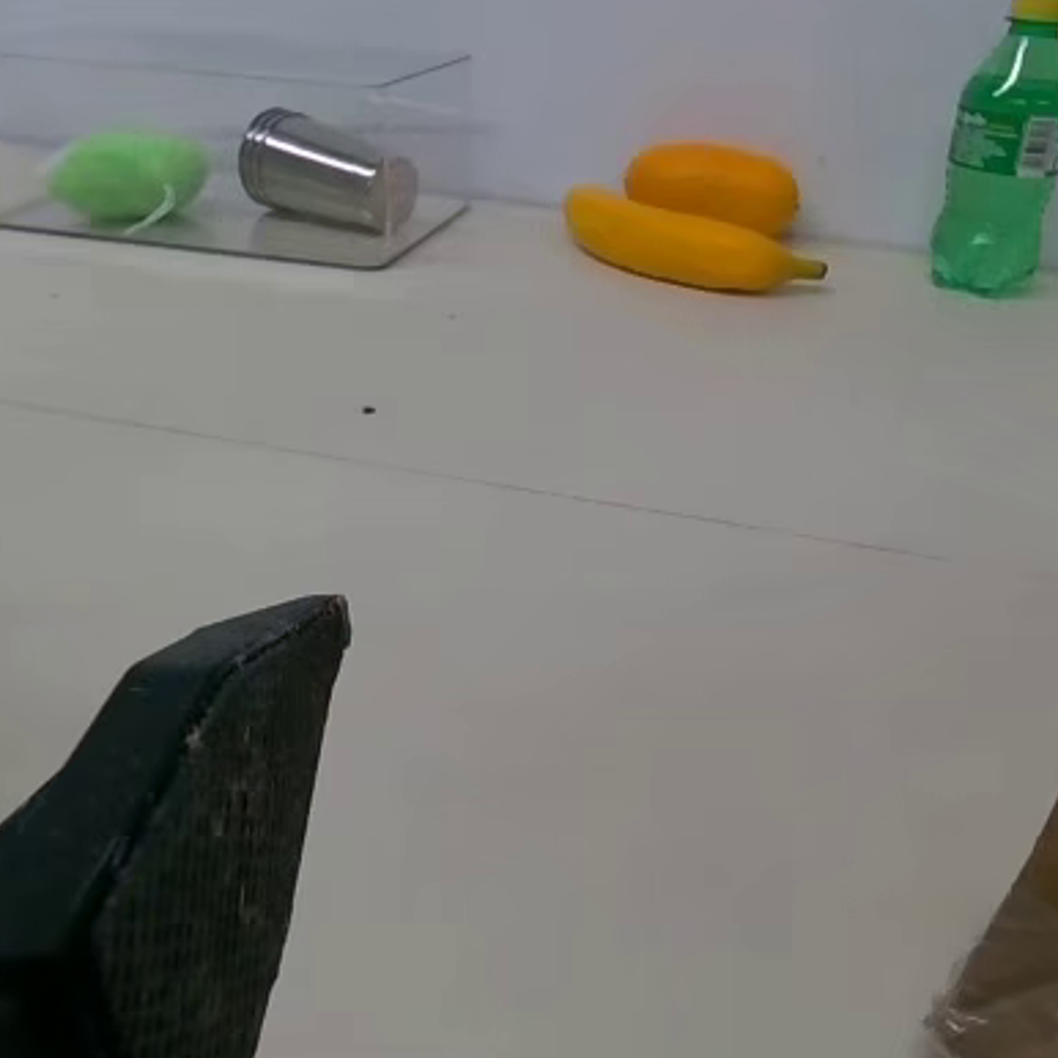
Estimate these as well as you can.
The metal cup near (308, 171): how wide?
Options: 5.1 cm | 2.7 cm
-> 5.1 cm
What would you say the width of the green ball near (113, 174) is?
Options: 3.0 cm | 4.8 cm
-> 4.8 cm
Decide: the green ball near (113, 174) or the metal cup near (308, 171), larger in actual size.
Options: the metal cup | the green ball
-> the metal cup
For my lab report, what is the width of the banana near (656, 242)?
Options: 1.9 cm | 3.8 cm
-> 3.8 cm
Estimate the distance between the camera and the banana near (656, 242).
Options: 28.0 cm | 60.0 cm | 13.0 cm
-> 60.0 cm
